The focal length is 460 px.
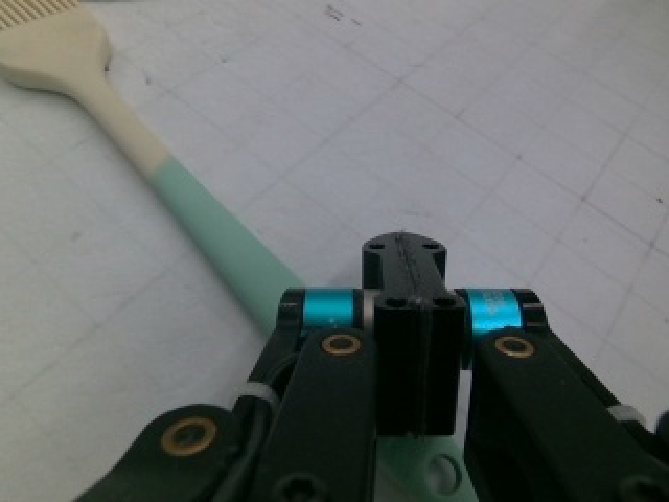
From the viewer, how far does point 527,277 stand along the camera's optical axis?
12.3 centimetres

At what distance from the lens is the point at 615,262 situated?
0.13 m

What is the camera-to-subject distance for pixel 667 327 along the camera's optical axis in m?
0.12

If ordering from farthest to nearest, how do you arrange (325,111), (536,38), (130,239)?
(536,38)
(325,111)
(130,239)

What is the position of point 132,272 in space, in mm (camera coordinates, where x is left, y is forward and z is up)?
(49, 113, -5)

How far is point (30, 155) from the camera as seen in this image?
0.13m

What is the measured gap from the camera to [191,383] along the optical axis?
0.333 feet

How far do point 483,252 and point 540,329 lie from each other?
2.26 inches

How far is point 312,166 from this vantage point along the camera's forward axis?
13.5cm

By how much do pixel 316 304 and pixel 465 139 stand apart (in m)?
0.10

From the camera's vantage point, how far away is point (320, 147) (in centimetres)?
13.8

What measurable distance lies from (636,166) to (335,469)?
15.6 cm

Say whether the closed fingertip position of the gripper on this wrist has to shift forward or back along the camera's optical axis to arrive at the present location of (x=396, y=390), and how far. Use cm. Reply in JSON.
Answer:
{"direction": "back", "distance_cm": 4.0}

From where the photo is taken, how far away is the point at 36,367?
100 millimetres

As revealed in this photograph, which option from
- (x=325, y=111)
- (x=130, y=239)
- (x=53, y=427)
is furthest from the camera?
(x=325, y=111)

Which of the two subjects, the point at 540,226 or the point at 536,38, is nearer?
the point at 540,226

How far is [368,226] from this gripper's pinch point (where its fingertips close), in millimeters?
20

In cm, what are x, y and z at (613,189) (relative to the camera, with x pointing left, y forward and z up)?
(-9.1, 14.3, 2.0)

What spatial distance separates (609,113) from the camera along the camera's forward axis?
0.16 metres

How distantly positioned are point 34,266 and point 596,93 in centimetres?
19.0

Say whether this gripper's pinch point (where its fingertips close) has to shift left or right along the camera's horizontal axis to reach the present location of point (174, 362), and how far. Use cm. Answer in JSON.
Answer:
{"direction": "left", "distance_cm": 5.1}

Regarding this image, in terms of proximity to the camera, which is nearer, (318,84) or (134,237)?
(134,237)

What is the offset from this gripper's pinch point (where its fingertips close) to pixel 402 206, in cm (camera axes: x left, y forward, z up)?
(-0.5, 1.8, 2.0)

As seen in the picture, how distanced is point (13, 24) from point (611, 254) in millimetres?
199

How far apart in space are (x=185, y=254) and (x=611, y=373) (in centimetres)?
11.3

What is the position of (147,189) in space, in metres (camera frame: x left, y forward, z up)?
(0.051, 0.125, 0.017)
